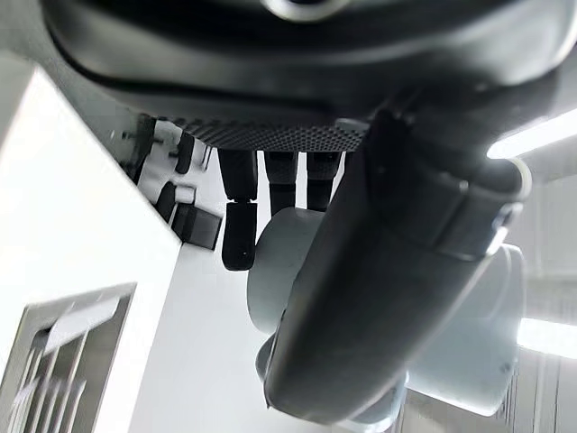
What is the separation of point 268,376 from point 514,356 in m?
0.090

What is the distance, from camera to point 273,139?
8.5cm

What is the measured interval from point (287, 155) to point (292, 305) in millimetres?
83

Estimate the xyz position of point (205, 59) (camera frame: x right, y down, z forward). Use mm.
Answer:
(-15, -27, 42)

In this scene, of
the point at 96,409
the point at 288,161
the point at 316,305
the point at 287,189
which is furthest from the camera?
the point at 96,409

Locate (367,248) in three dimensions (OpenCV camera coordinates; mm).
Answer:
(12, 3, 50)

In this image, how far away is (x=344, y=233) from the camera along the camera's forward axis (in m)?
0.052

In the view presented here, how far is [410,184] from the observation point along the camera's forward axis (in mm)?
45

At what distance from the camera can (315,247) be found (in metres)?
0.063

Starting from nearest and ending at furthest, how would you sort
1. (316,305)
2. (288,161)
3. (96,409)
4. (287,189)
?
(316,305)
(288,161)
(287,189)
(96,409)

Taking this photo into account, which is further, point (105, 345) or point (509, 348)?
point (105, 345)

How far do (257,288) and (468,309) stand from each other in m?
0.093

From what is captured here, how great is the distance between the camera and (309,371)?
0.066 m

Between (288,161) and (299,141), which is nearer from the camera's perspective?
(299,141)

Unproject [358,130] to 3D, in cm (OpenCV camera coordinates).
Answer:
(1.4, -2.5, 6.8)

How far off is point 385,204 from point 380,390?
0.050 m

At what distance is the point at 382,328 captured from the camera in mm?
57

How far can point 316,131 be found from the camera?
71mm

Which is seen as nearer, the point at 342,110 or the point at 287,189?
the point at 342,110

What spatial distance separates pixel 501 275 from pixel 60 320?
1.176 ft

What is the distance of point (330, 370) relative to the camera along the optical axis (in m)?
0.064

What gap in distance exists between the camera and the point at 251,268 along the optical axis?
0.462 feet
